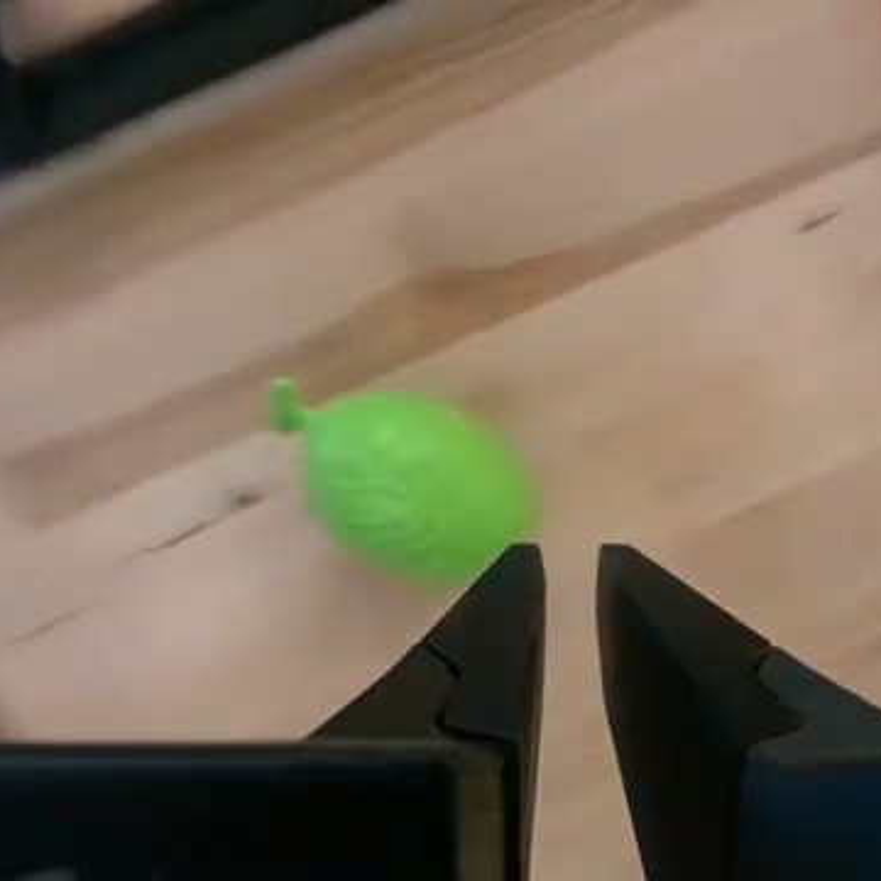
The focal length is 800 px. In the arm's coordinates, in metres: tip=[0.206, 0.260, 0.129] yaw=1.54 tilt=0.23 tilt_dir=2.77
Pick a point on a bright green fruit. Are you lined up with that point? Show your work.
Bright green fruit: pixel (414, 480)
Going straight down, the gripper lands at: (507, 443)
Gap right in the image ≈ -0.031 m
Gap up in the image ≈ -0.010 m
Image right, in the arm's axes = (cos(yaw), sin(yaw)) = (cos(1.54), sin(1.54)) = (0.031, 1.000)
Image up, in the arm's axes = (-sin(yaw), cos(yaw)) = (-1.000, 0.031)
Move = gap right · image right + gap up · image up = -0.031 · (0.031, 1.000) + (-0.010) · (-1.000, 0.031) = (0.009, -0.031) m
Goal = tip + move = (0.206, 0.260) + (0.009, -0.031) = (0.215, 0.229) m
Length of the move = √(0.009² + (-0.031)²) = 0.032 m
Lined up (within 0.02 m)? 0.032 ≥ 0.02, so no
